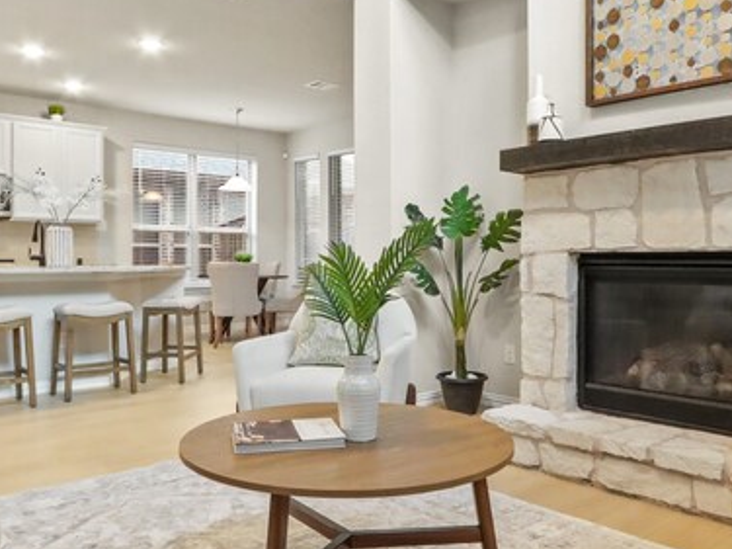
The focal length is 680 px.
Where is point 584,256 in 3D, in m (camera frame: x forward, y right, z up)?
(3.42, 1.10, 0.09)

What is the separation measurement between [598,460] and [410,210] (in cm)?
190

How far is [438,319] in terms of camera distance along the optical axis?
4.43 m

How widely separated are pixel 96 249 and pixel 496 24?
18.2 ft

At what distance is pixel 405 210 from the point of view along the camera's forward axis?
4342 millimetres

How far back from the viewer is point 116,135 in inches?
314

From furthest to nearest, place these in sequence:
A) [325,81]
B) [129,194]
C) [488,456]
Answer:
1. [129,194]
2. [325,81]
3. [488,456]

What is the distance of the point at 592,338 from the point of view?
11.3 ft

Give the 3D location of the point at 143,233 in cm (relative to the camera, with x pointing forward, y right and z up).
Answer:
(847, -280, 53)

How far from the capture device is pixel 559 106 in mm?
3453

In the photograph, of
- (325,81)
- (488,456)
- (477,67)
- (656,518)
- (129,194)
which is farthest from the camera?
(129,194)

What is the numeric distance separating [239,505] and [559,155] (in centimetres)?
212

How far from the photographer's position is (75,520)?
8.41ft

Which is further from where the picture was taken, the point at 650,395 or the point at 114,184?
the point at 114,184

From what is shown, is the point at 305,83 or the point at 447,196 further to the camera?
the point at 305,83

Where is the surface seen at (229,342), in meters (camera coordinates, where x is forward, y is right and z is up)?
(7.90, -1.59, -0.78)

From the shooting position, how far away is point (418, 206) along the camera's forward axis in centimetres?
443

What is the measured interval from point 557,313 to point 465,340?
102 centimetres

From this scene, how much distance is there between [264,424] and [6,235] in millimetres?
6400

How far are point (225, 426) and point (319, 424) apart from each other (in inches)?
11.9

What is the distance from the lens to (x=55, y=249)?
5.03 m

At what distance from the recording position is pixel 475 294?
4.39 meters

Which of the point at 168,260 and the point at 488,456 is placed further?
the point at 168,260
